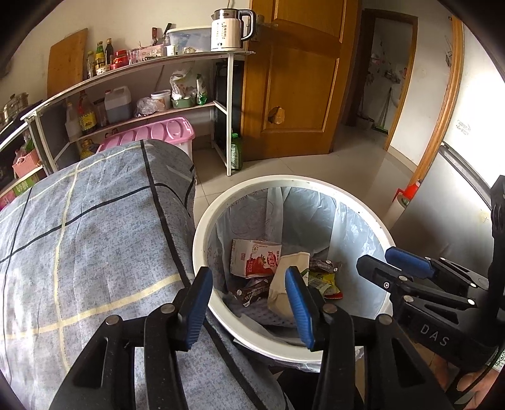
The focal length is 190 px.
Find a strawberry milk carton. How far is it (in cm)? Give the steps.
Pixel: (255, 257)
Edge pixels: (253, 277), (257, 240)
Size in pixels = √((257 - 253)² + (277 - 240)²) = 37 px
Actual size ≈ 5.2 cm
Distance from the camera = focal length · actual size / size in pixels = 190 · 5.2 / 37 = 26.7 cm
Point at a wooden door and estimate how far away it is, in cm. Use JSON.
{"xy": [300, 75], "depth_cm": 91.8}
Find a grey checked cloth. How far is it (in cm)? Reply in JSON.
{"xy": [88, 239], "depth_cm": 17.5}
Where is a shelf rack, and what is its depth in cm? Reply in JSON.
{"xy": [151, 82], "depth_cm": 87.7}
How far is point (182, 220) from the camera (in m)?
0.233
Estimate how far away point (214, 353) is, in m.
0.121
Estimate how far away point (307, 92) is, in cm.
102.5
